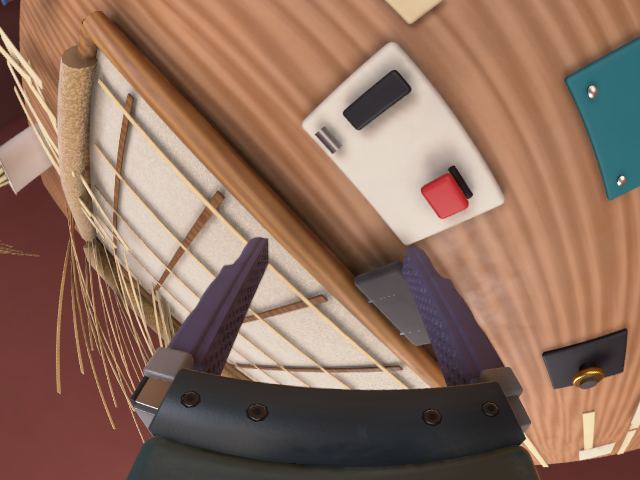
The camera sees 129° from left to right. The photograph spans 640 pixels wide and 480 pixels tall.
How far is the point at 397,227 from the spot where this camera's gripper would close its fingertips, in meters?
0.090

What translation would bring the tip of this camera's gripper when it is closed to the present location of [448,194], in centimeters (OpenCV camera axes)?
(7.6, -4.0, 0.9)

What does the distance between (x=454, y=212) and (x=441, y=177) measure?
2.8 cm

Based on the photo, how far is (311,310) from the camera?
37.1 cm

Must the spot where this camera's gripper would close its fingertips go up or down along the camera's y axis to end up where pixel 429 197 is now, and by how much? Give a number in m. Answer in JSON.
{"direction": "up", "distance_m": 0.038}

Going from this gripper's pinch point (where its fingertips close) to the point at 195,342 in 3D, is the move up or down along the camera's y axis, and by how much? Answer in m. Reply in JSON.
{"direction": "down", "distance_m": 0.023}

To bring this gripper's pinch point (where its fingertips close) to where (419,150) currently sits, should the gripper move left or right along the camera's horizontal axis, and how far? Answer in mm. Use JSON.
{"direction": "right", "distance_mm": 60}

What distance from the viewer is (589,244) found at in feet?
0.539

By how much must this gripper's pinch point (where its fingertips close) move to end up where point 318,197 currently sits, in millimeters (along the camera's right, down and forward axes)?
(-11, -49, 98)

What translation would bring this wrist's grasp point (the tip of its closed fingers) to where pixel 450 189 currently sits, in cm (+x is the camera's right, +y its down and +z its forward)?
(7.7, -4.3, 0.6)

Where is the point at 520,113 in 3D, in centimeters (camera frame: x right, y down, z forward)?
(13.1, -8.3, 14.2)

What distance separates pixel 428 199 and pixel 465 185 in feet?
0.096

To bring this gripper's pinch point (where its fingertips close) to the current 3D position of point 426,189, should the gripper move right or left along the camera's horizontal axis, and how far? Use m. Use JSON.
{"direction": "right", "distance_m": 0.062}

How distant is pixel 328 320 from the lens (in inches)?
13.92

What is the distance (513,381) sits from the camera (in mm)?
65

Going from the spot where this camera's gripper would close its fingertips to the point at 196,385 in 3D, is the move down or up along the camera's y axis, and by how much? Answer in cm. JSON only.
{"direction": "down", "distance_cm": 2.4}

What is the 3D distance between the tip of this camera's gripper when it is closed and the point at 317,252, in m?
0.103

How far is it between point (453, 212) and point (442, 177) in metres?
0.027

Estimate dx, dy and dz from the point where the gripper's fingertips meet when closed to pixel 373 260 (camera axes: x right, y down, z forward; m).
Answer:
(0.045, 0.012, 0.120)

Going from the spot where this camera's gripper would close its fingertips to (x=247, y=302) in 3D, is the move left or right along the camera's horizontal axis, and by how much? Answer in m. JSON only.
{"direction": "left", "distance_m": 0.043}
